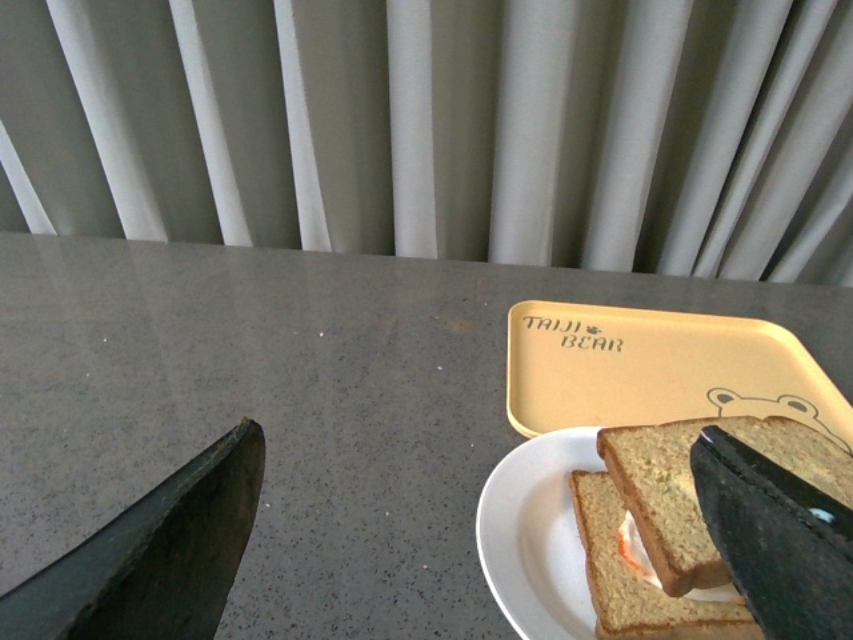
By how much, and which way, is the plate at column 528, row 539 off to the side of the gripper?
Answer:
Right by 5.8 centimeters.
Up or down, going by the wrist camera, to point the end effector at the plate at column 528, row 539?
Answer:
Down.
Ignoring left-right and up-down, how far ahead of the fingers along the tool axis is the plate at column 528, row 539?
Answer:
Approximately 15.2 centimeters.
